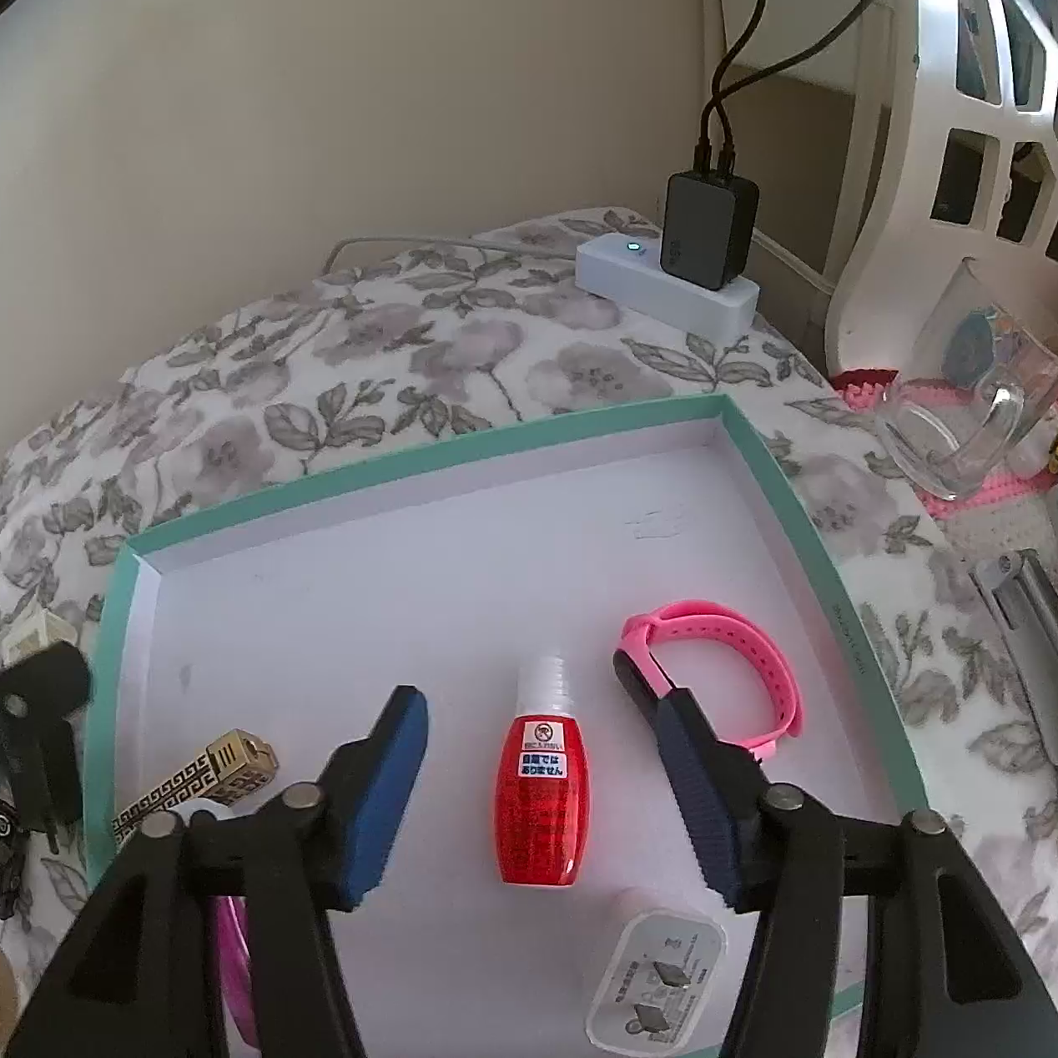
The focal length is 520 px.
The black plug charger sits 21.3 centimetres from the camera.
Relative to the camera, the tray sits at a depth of 19.6 centimetres.
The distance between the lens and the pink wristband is 16.5 centimetres.
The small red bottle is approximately 2.6 centimetres in width.
